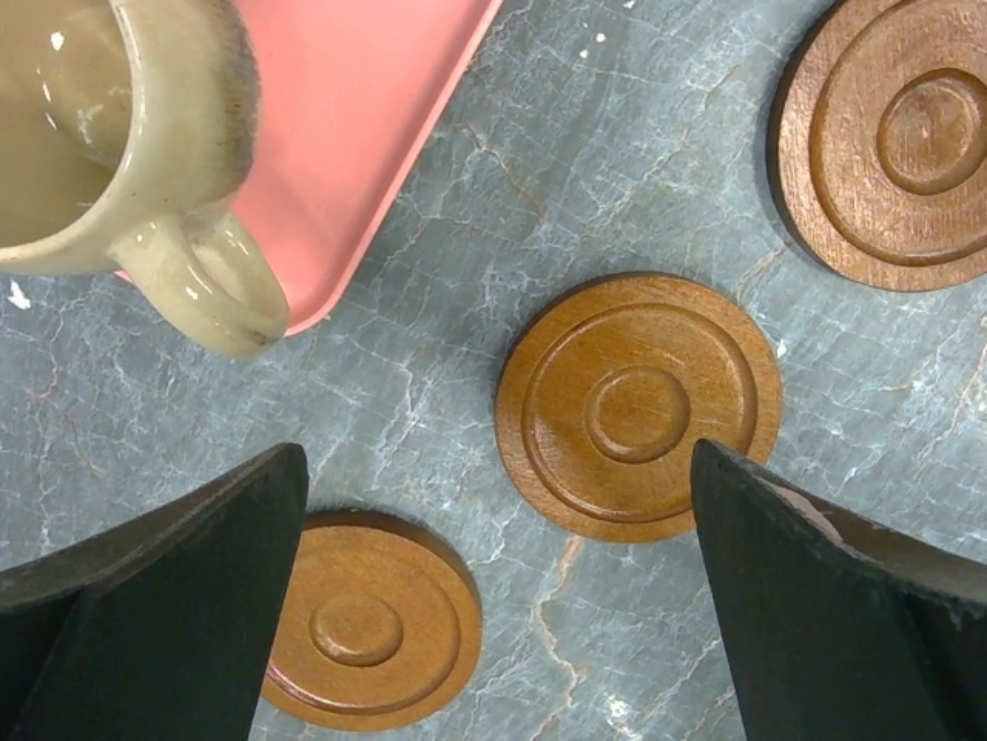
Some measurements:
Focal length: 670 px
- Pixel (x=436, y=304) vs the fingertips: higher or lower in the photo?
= higher
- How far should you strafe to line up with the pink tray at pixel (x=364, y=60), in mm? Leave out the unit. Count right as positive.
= -43
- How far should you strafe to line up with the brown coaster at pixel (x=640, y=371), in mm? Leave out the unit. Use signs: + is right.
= 54
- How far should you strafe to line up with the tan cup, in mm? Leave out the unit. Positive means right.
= -145
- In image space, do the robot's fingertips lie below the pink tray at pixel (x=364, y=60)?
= yes
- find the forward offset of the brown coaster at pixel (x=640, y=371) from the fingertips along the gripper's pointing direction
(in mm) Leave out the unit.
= 80
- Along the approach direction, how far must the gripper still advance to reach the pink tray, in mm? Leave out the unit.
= 139
